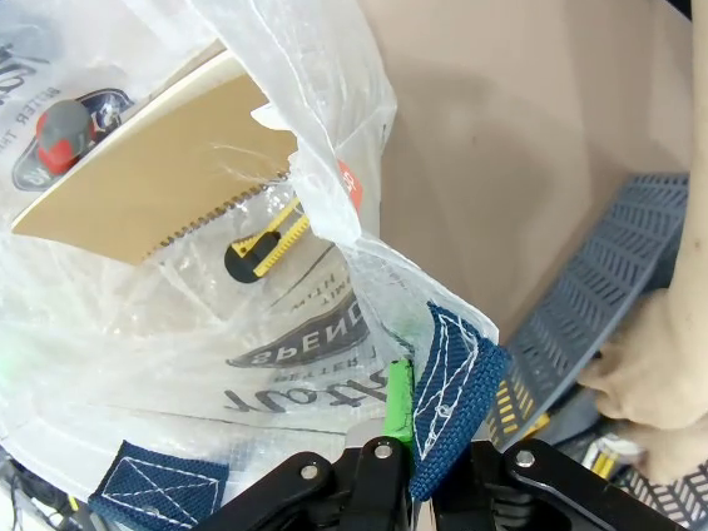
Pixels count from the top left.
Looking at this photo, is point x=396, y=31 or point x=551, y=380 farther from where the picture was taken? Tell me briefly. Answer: Point x=396, y=31 lies farther out.
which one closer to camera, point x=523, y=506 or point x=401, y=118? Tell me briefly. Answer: Point x=523, y=506 is the nearer one.
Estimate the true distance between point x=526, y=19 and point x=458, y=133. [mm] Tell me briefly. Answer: I get 113 millimeters.
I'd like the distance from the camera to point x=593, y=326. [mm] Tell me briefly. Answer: Maybe 244 millimeters.
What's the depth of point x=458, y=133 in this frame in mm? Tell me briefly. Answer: 332 millimeters or so.
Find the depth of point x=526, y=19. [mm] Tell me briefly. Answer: 306 millimeters or so.
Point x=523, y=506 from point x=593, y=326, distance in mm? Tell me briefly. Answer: roughly 190 millimeters
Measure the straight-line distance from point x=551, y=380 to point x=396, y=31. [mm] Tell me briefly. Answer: Estimated: 275 millimeters.
